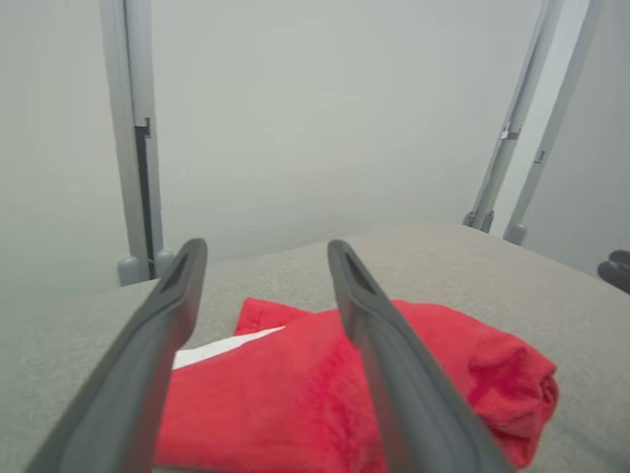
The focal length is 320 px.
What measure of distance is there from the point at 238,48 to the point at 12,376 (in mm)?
547

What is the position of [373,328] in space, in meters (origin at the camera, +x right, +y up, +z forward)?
(0.014, -0.021, 0.078)

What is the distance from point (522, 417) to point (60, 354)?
0.30 metres

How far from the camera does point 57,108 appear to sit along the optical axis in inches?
16.63

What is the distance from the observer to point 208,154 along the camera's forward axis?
0.58 metres

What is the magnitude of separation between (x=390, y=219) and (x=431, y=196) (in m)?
0.17

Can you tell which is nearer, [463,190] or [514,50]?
[514,50]

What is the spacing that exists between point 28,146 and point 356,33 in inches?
24.49

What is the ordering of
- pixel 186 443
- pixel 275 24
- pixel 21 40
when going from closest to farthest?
pixel 186 443
pixel 21 40
pixel 275 24

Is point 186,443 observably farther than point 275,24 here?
No

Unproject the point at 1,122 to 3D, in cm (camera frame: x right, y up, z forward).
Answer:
(-44.3, 16.2, 39.0)

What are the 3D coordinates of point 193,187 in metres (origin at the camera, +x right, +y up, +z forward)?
(-0.234, 0.095, 0.598)

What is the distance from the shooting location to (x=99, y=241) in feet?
1.77

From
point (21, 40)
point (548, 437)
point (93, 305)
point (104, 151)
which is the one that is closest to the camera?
point (548, 437)

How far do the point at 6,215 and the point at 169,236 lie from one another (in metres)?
0.26

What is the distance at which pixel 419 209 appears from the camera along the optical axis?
1.03 m

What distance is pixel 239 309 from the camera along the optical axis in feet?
1.01

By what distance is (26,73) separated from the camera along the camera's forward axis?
38.4cm

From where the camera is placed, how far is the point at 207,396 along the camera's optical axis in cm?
18.3

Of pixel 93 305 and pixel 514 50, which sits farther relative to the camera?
pixel 514 50

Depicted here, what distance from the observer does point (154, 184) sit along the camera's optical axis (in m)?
0.56

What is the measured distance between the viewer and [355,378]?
0.595ft

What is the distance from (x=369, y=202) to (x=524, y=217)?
589mm
